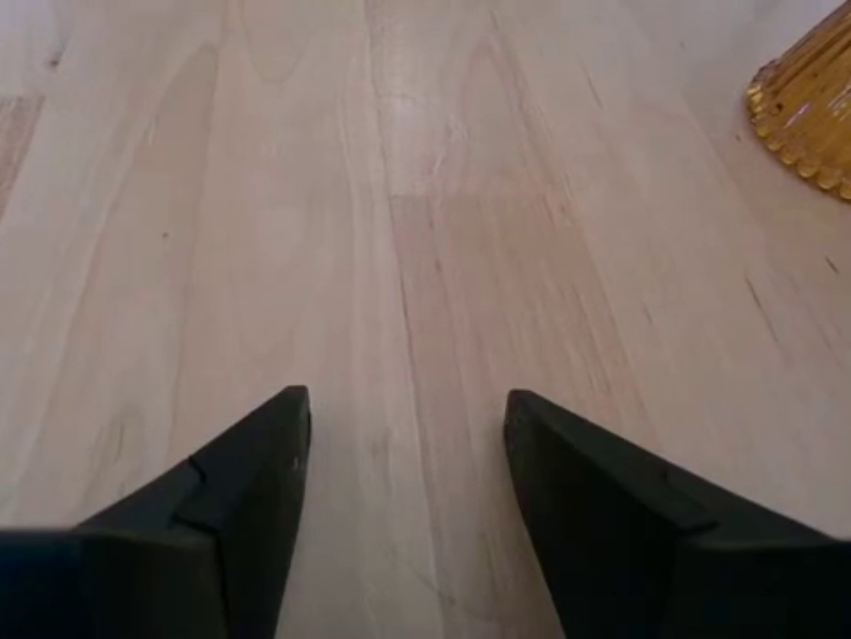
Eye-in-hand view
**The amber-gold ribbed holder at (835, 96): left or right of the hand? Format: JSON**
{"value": "right"}

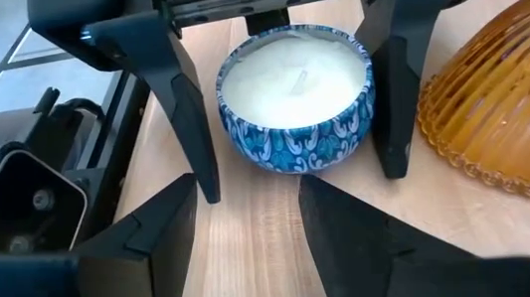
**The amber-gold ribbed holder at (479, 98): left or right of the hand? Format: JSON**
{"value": "right"}

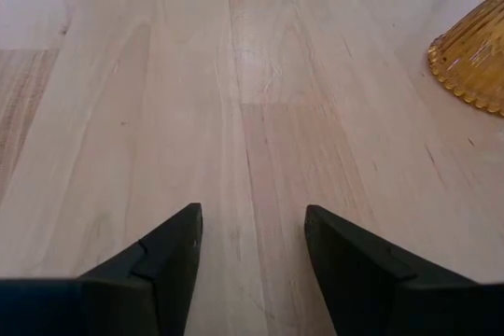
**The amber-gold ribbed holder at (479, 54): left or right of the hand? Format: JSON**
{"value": "right"}

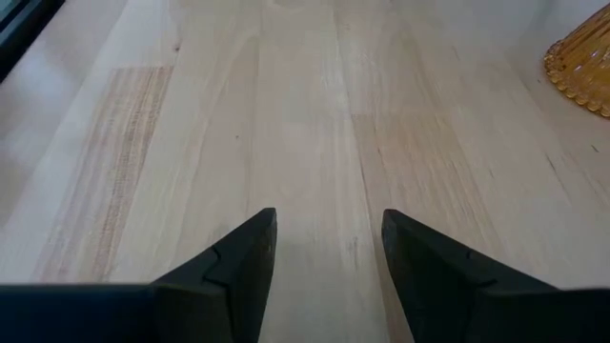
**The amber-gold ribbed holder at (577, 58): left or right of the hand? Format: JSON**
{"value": "right"}

